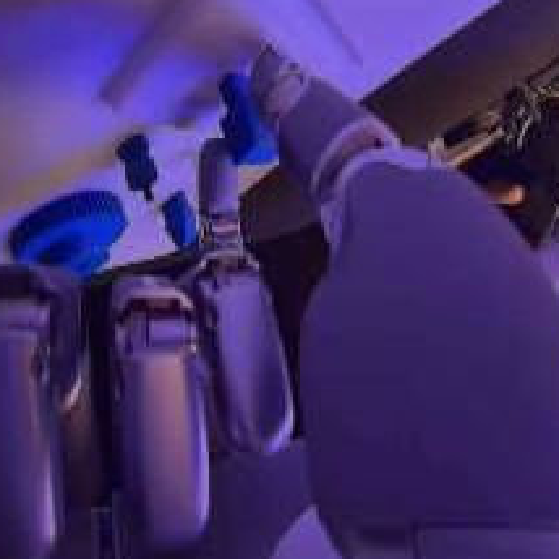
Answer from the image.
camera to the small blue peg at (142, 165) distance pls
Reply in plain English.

The camera is 13.5 centimetres from the small blue peg at (142, 165).

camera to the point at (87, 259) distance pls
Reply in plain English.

The camera is 16.3 centimetres from the point at (87, 259).

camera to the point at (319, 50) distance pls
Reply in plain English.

The camera is 13.9 centimetres from the point at (319, 50).

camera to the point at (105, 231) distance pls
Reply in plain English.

The camera is 16.2 centimetres from the point at (105, 231).

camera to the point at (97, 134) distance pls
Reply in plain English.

The camera is 11.8 centimetres from the point at (97, 134).

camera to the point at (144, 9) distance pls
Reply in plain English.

The camera is 8.1 centimetres from the point at (144, 9).

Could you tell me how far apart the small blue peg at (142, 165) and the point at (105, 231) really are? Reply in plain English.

Just about 4.4 centimetres.

